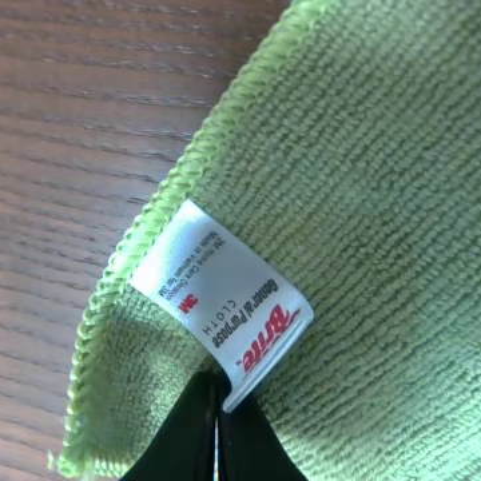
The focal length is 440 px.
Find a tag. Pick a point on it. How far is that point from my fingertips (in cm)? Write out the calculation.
Where the fingertips would meet: pixel (211, 394), depth ≈ 9.5 cm
Tag: pixel (219, 301), depth ≈ 8.1 cm
Forward = object depth - fingertip depth = 8.1 - 9.5 = -1.4 cm
Right of the fingertips ≈ 0.2 cm
Down from the fingertips ≈ -2.2 cm
Distance = √(forward² + right² + down²) = √((-1.4)² + 0.2² + (-2.2)²) = 2.6 cm
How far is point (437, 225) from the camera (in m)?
0.07
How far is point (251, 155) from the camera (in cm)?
7.4
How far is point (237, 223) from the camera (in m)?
0.08
